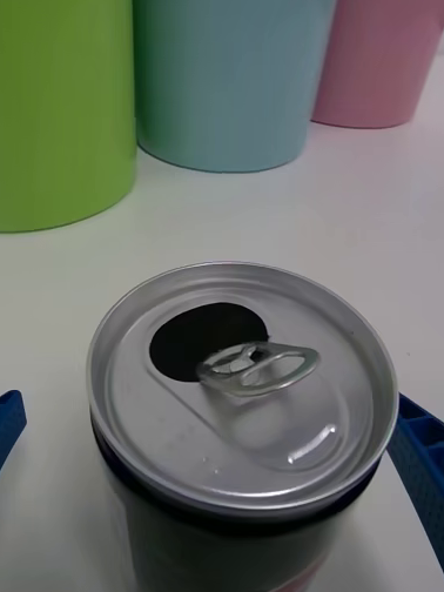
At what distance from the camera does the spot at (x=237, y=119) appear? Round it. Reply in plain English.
Approximately 13 inches.
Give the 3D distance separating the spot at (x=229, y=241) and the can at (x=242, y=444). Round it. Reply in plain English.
They're about 9 inches apart.
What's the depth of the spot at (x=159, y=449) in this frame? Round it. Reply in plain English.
Around 3 inches.
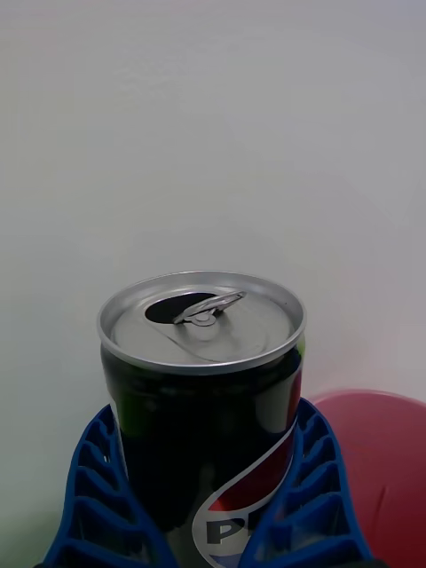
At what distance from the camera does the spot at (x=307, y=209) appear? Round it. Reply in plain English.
Approximately 9 inches.
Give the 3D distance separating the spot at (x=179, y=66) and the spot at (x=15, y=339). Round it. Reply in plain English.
They're about 6 inches apart.
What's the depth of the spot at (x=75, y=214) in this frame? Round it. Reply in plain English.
Around 7 inches.
